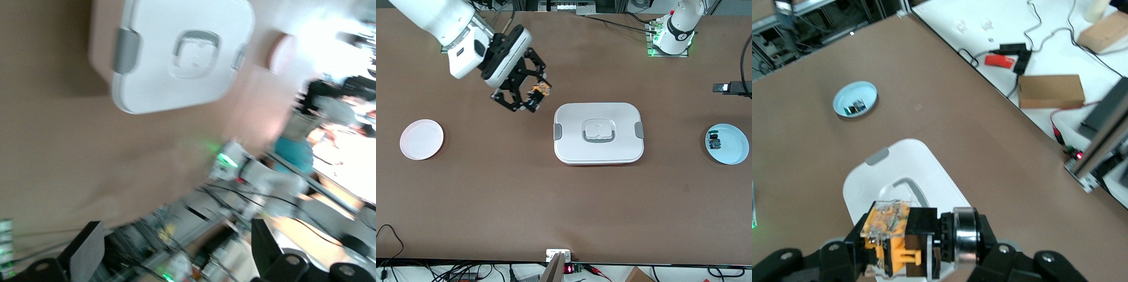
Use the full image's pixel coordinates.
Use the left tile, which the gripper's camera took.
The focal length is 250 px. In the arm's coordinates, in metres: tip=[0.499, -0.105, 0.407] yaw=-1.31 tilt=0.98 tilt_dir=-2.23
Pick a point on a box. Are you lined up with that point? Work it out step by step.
Box: pixel (180, 43)
Going straight down, the gripper lands at: (2, 28)
Gap right in the picture ≈ 0.222 m
Gap up in the picture ≈ -0.051 m
Picture right, in the arm's axes = (cos(yaw), sin(yaw)) = (cos(-1.31), sin(-1.31)) = (0.258, -0.966)
Picture up, in the arm's axes = (-sin(yaw), cos(yaw)) = (0.966, 0.258)
Move = gap right · picture right + gap up · picture up = 0.222 · (0.258, -0.966) + (-0.051) · (0.966, 0.258) = (0.008, -0.228) m
Target = tip + move = (0.499, -0.105) + (0.008, -0.228) = (0.507, -0.333) m
Length of the move = √(0.008² + (-0.228)²) = 0.228 m
Lined up (within 0.02 m)? 0.228 ≥ 0.02, so no
